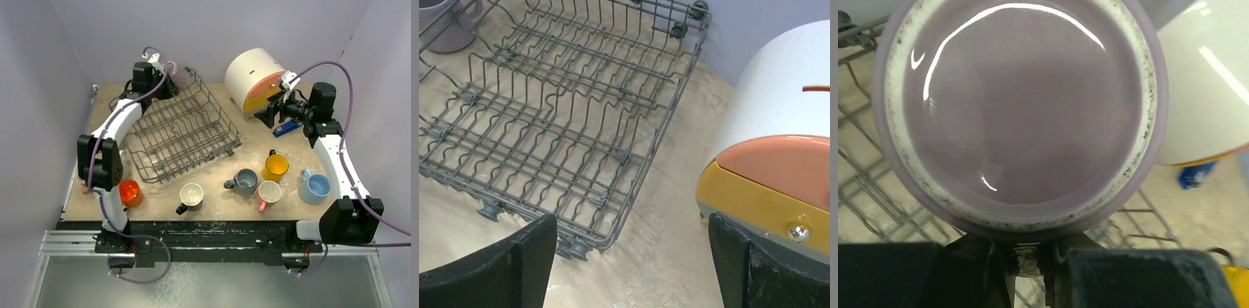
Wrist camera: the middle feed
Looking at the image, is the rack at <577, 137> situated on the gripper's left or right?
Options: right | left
left
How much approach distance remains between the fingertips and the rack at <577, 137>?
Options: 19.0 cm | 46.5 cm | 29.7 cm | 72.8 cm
29.7 cm
